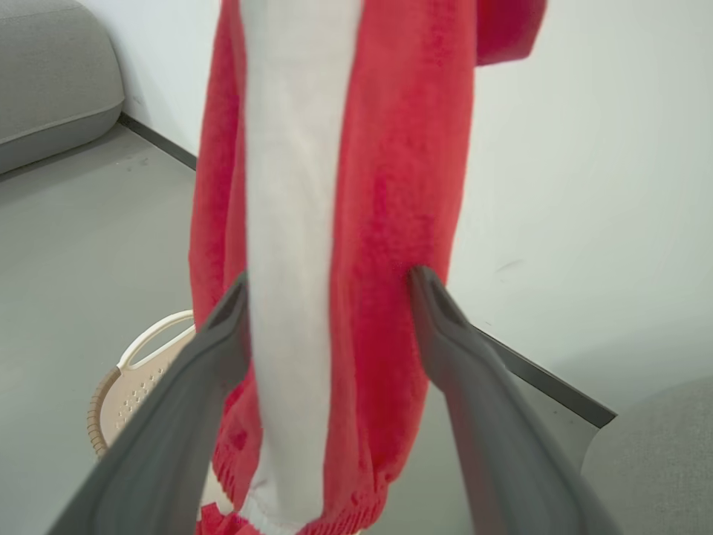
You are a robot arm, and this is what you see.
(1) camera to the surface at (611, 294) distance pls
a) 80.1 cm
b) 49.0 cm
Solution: b
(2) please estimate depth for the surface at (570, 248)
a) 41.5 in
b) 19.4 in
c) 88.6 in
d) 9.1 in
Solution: b
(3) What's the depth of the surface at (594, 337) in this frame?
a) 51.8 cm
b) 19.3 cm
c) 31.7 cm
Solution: a
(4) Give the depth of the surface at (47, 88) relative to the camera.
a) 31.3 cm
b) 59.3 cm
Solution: b
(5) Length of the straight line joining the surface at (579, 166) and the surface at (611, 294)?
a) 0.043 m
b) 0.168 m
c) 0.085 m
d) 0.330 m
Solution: b
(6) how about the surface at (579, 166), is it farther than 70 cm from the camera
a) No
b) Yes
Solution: a
